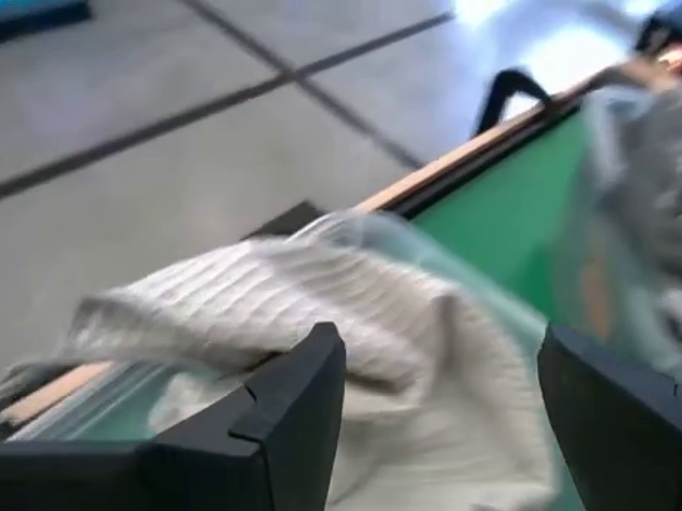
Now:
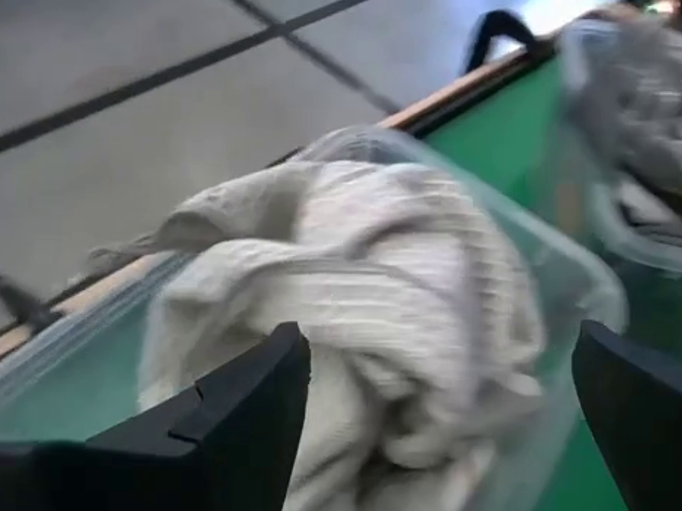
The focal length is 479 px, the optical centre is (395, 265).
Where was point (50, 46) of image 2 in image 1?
[68, 92]
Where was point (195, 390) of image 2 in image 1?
on the gripper
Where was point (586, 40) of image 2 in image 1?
[613, 111]
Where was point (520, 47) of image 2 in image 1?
[536, 104]
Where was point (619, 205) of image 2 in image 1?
[666, 317]
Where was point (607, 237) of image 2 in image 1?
[653, 357]
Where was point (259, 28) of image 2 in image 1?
[272, 74]
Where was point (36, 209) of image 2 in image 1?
[39, 254]
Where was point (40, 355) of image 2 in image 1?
out of view
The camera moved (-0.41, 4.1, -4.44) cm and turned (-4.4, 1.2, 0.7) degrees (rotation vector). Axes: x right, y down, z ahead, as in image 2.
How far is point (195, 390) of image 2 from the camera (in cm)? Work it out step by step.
Match in image 1: it moves with the camera, so can't triangulate
Depth by eye ≈ 7.2 cm
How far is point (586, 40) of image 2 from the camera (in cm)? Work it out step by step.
Match in image 1: (613, 111)
Lens distortion: small
Without the rotation = (613, 111) rotated by (4.4, -1.2, -0.7) degrees = (605, 68)
Disparity in y = 68 − 40 = 28 px
Pixels from centre = 68 − 265 = -197 px
Depth = (focal length × move down − pixels from centre × move ahead) ÷ disparity = (479 × 4.1 − (-197) × (-4.44)) ÷ 28 = (1963.9 − 874.68) ÷ 28 = 1089.22 ÷ 28 = 38.9 cm
